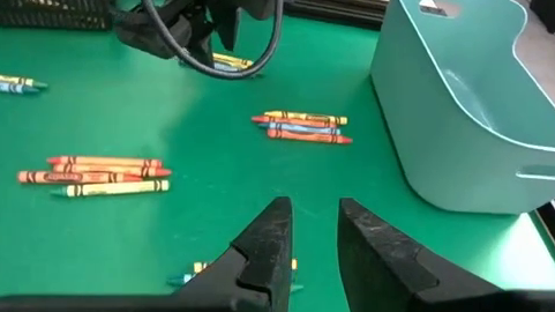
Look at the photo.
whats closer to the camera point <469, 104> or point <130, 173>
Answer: point <130, 173>
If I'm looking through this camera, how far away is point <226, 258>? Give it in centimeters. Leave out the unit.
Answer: 7.1
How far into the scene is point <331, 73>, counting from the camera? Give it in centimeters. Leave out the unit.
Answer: 48.7
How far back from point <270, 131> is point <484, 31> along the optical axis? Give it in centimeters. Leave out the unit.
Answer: 9.6
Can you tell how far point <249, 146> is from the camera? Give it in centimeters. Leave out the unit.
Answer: 37.7
